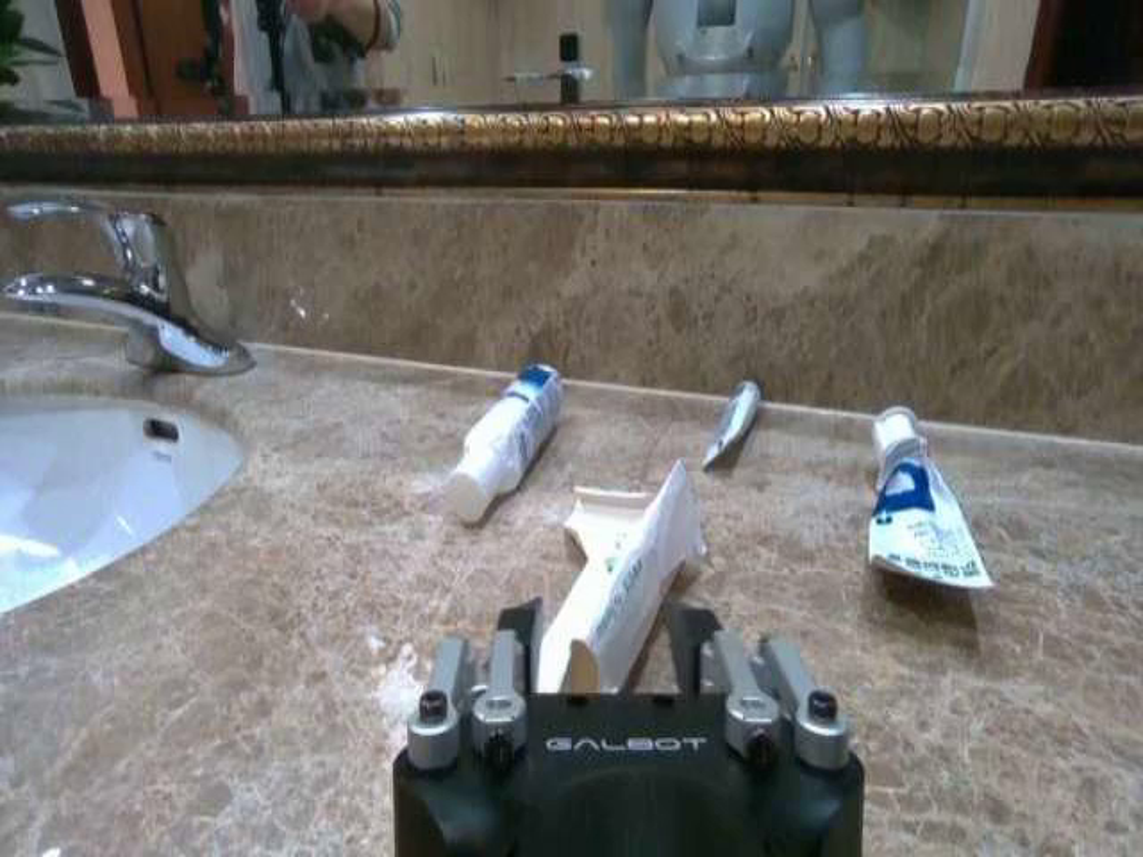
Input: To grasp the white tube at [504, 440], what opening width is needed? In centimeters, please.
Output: 4.4 centimeters
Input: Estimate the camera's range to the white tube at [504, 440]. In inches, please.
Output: 14.3 inches
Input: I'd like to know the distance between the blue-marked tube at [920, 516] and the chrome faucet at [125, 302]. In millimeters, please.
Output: 659 millimeters
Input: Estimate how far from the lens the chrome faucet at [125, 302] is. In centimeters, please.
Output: 53.2 centimeters
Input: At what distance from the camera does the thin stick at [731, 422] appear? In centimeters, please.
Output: 41.1 centimeters
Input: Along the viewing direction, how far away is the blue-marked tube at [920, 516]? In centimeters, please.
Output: 32.8 centimeters
